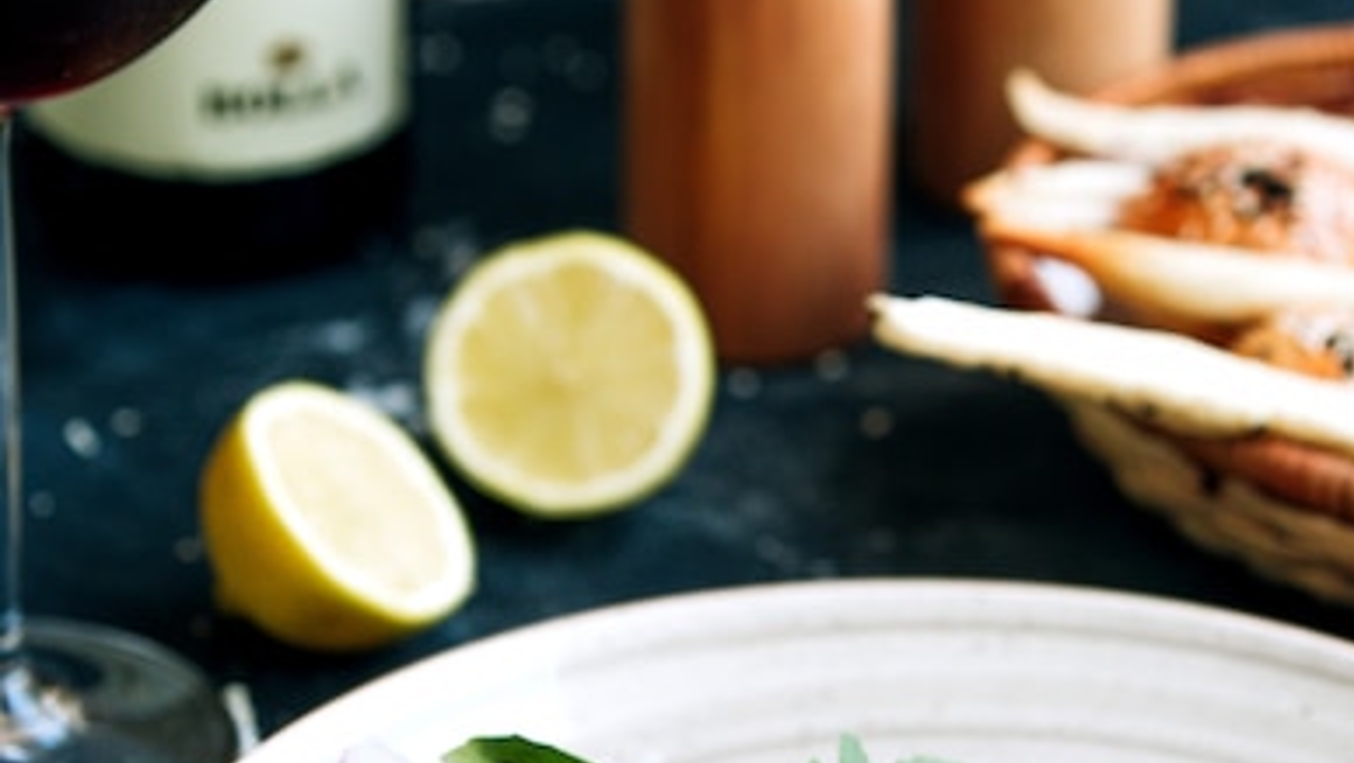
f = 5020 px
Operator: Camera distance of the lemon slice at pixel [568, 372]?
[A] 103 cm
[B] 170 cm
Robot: A
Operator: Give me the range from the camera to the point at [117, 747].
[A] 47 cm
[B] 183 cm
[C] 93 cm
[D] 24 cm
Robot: C
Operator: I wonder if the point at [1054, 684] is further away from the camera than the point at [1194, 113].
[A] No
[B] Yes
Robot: A
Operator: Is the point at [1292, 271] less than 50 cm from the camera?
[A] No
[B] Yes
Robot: A
